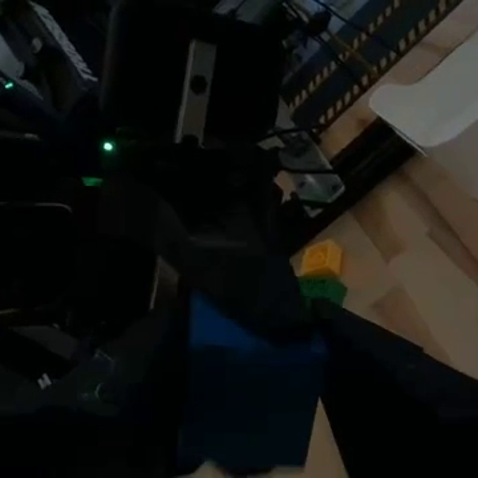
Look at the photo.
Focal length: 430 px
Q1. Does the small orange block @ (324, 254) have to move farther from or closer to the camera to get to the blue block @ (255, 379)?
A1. closer

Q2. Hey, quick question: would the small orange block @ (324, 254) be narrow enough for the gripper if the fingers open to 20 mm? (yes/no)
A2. No

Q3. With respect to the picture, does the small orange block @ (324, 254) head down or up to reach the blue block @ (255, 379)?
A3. down

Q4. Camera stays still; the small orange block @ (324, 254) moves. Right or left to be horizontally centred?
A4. left

